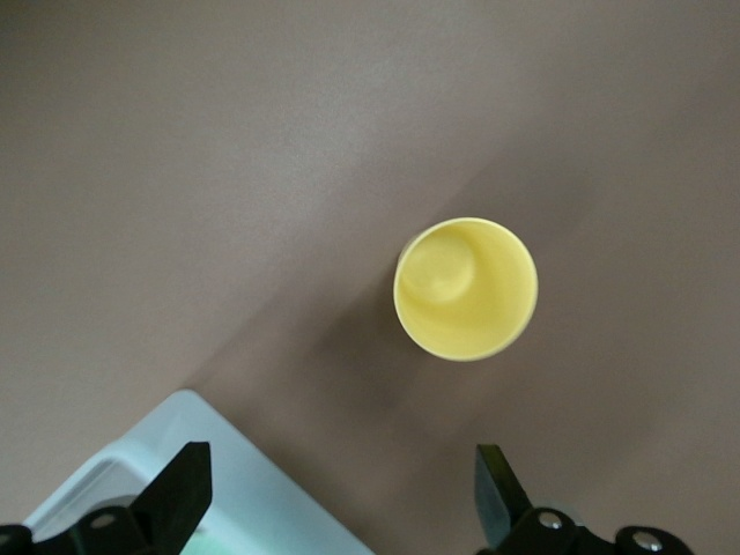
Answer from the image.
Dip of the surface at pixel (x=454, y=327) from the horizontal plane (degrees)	85 deg
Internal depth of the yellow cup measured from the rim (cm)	8.4 cm
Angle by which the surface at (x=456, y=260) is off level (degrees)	3 deg
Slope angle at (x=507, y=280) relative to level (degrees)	88 deg
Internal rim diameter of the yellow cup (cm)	7.1 cm
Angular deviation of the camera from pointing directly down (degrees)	10 deg
